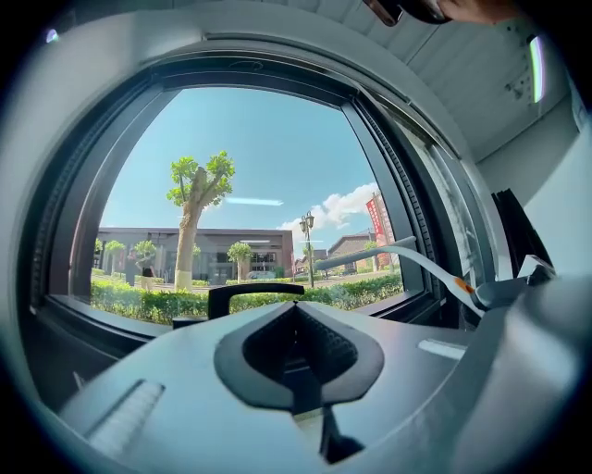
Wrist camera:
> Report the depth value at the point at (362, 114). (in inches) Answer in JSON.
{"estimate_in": 14.9}
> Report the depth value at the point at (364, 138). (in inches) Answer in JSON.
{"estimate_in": 14.9}
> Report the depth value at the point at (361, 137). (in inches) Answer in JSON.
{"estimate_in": 15.5}
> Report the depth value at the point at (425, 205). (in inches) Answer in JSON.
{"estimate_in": 10.0}
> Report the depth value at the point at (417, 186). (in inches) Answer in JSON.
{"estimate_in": 10.6}
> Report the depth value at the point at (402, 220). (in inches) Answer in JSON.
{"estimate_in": 11.3}
